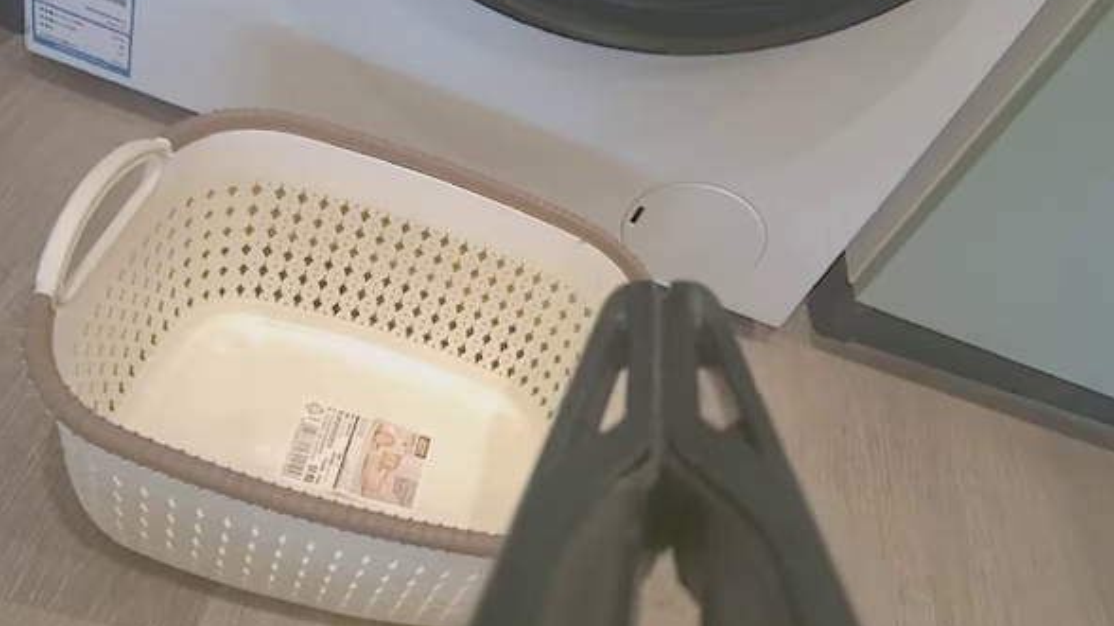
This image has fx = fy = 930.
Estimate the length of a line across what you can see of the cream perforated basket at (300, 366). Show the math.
Actual size ≈ 24.9 cm
Endpoints: (215, 580), (389, 146)
Size in the image = √((389 − 215)² + (580 − 146)²) = 468 px
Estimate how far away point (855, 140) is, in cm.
64.7
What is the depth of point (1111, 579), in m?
0.792
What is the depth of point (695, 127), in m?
0.650
